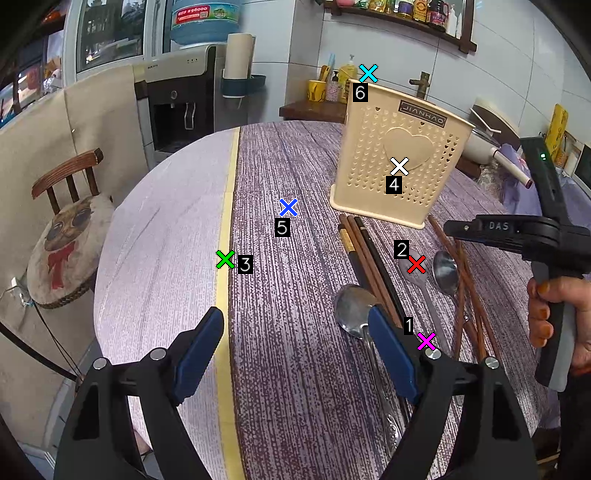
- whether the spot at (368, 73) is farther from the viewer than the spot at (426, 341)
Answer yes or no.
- Yes.
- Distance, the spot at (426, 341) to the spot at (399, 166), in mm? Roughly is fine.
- 177 mm.
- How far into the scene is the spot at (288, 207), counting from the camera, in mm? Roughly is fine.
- 266 mm.
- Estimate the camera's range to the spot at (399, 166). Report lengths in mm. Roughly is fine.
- 215 mm.
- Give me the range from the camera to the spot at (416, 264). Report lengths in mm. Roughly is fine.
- 202 mm.
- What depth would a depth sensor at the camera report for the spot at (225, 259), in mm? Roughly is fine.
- 201 mm.
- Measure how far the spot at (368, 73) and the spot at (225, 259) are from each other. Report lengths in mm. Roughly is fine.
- 1183 mm.
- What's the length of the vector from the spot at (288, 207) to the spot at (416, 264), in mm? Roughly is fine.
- 157 mm.
